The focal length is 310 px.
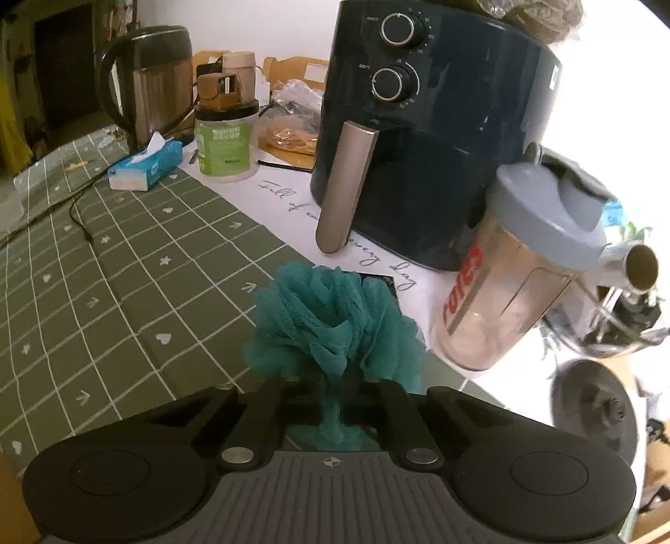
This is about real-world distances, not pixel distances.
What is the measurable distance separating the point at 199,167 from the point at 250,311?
0.280 metres

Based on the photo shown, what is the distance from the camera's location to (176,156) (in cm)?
43.6

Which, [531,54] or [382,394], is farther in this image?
[531,54]

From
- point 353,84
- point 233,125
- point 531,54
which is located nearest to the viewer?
point 531,54

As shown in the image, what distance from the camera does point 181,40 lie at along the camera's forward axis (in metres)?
0.366

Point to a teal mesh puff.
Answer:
(331,318)

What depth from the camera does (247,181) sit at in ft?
1.392

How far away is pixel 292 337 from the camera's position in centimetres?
14.3

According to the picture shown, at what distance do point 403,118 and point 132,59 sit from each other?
1.551 ft

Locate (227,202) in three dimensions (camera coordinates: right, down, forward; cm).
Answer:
(-13.5, -11.3, 38.2)

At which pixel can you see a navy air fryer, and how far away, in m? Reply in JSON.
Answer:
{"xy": [436, 138], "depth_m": 0.232}

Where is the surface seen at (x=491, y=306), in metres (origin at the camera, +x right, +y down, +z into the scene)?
(0.109, 0.012, 0.193)

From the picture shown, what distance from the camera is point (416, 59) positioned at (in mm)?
195

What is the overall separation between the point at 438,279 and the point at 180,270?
0.269 m

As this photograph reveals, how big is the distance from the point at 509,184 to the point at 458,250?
154mm

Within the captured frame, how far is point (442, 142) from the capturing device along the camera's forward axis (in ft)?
0.760

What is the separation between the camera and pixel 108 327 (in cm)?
23.3

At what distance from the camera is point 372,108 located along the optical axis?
24.2 cm

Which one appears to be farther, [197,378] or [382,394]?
[197,378]
